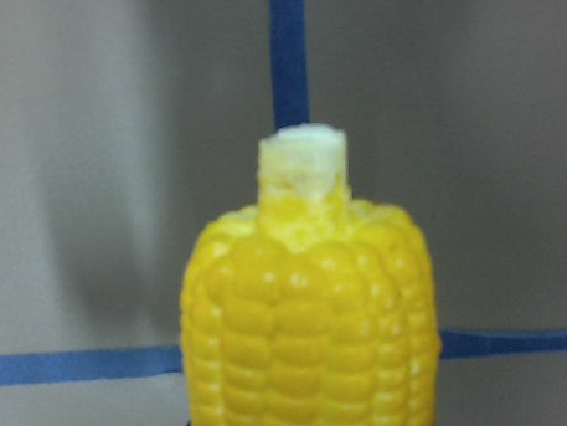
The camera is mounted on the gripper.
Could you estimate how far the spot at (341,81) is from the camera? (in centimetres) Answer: 17.1 centimetres.
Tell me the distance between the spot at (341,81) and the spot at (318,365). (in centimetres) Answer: 8.6 centimetres.
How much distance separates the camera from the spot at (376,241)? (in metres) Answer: 0.130 metres.
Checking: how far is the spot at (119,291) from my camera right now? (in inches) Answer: 7.1 inches.
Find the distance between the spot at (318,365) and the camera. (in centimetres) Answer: 12.4 centimetres.
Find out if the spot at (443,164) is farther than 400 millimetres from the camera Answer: No.
